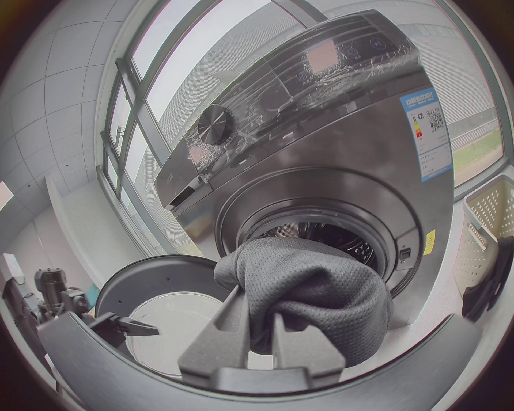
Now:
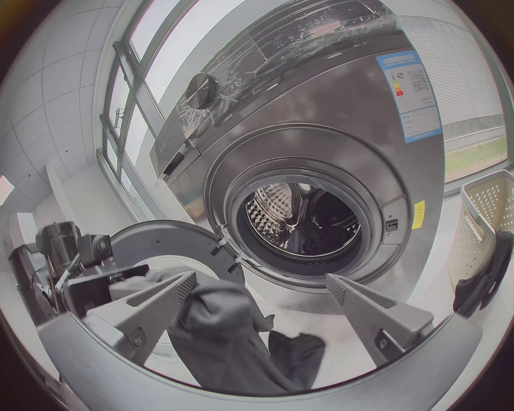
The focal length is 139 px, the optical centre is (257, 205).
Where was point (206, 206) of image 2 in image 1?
[217, 241]
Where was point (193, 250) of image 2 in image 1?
[205, 285]
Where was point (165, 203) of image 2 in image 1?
[165, 222]
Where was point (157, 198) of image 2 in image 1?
[157, 218]
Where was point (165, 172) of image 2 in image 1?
[173, 203]
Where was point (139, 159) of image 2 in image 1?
[138, 177]
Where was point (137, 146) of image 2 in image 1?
[137, 164]
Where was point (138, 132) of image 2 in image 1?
[138, 150]
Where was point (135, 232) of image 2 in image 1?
[142, 269]
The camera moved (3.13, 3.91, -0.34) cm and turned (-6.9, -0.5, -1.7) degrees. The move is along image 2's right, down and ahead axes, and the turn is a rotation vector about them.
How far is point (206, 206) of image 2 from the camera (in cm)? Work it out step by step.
Match in image 1: (217, 241)
Lens distortion: small
Corrected for the turn = (217, 241) rotated by (6.9, 0.5, 1.7) degrees = (218, 222)
Disparity in y = 222 - 206 = 16 px
Pixels from centre = 222 - 205 = 17 px
Depth = (focal length × move down - pixels from centre × move ahead) / disparity = (139 × 3.91 - 17 × (-0.34)) / 16 = (543.49 - (-5.78)) / 16 = 549.27 / 16 = 34.3 cm
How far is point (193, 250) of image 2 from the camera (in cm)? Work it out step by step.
Match in image 1: (205, 285)
Lens distortion: too large to triangulate
Estimated depth ≈ 32.4 cm
